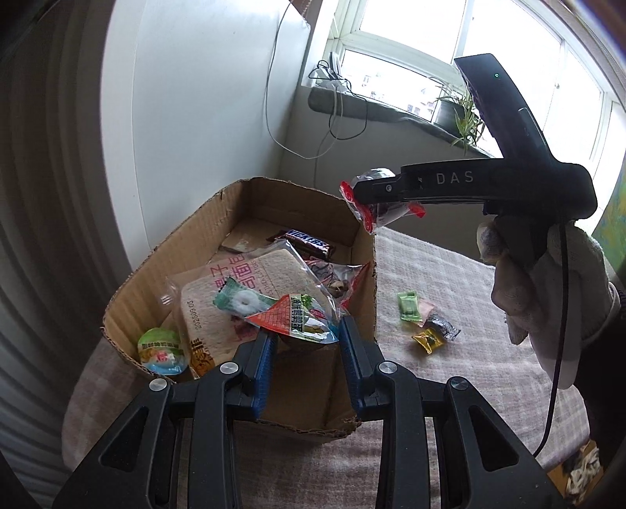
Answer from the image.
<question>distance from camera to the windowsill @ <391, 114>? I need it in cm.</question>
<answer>59.3 centimeters</answer>
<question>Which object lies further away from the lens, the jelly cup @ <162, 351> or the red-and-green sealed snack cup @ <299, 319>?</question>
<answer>The jelly cup</answer>
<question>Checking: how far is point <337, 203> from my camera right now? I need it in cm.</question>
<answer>29.7 centimeters</answer>
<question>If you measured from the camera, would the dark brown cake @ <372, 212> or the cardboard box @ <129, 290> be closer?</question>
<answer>The cardboard box</answer>
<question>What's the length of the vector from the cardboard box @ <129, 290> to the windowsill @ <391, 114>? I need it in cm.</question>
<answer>74.8 centimeters</answer>
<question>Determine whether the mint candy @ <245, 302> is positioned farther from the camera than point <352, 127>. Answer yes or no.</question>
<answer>No</answer>
